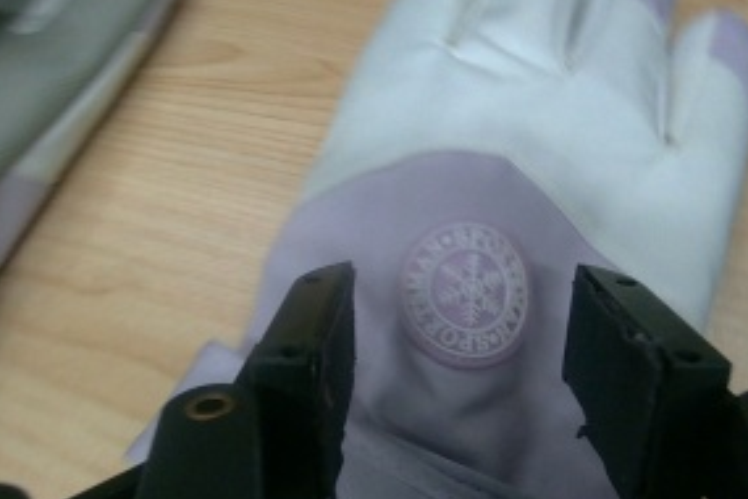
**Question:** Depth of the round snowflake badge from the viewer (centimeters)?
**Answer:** 12.5 centimetres.

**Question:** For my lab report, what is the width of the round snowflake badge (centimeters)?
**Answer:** 2.7 centimetres.

